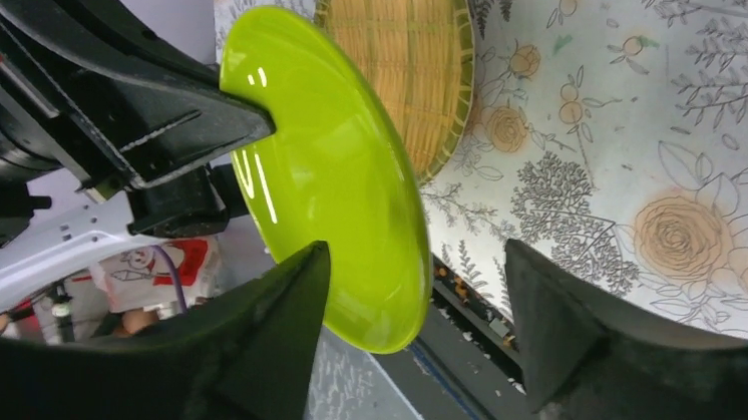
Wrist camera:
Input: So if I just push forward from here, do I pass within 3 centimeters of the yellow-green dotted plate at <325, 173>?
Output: No.
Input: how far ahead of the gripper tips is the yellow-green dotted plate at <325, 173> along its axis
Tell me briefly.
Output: Still 5.3 centimeters.
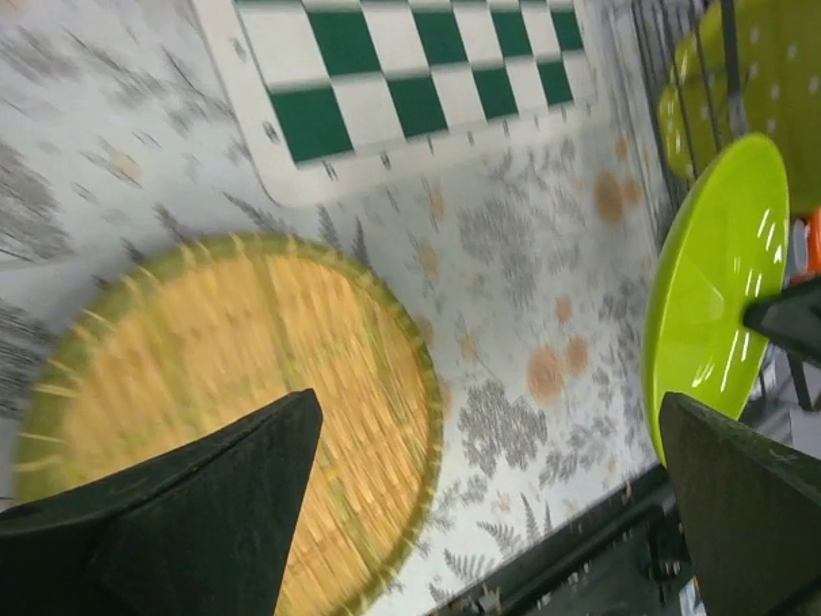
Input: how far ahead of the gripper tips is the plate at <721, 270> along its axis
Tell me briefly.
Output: Still 12.8 centimeters.
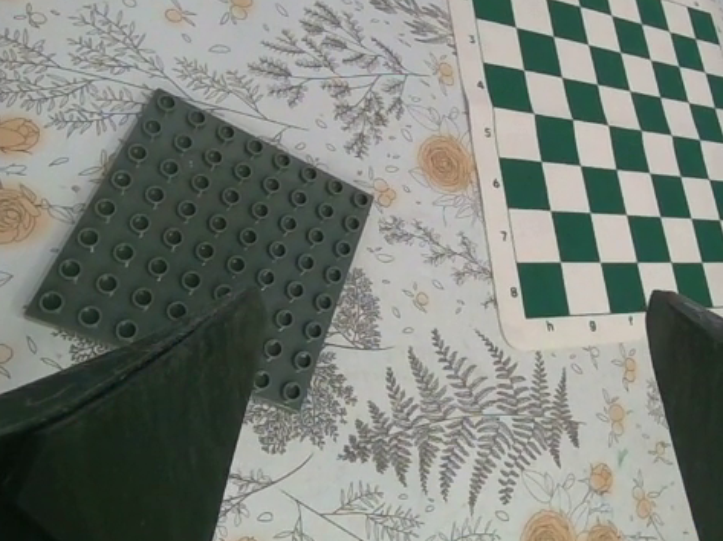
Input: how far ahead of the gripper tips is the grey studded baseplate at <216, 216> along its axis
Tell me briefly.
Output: Still 12.9 centimeters.
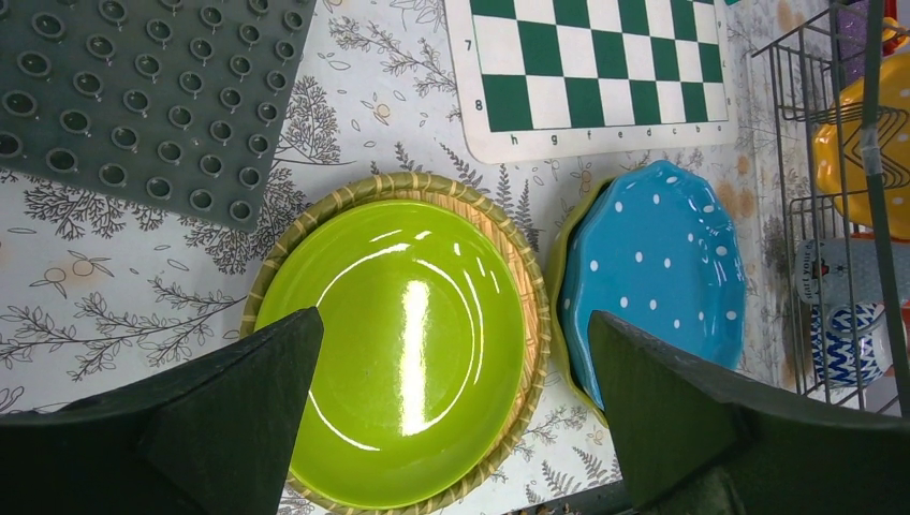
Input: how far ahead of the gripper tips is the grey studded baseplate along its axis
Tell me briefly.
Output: Still 9.7 centimeters.
